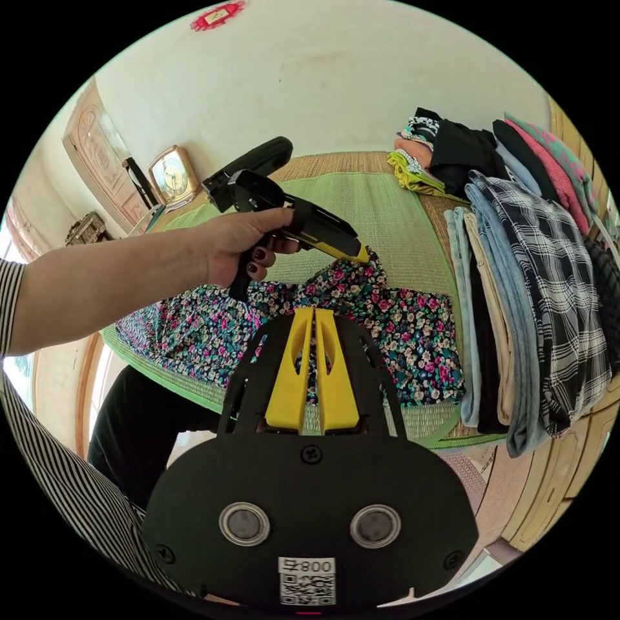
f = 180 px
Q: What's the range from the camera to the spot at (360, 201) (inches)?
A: 17.3 in.
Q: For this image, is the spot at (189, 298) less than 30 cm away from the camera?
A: No.
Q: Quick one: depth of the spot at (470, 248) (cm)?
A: 25.9 cm.
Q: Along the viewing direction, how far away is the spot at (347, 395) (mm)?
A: 68 mm.
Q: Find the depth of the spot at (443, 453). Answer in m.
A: 0.167 m.
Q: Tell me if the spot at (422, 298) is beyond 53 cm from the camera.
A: No.
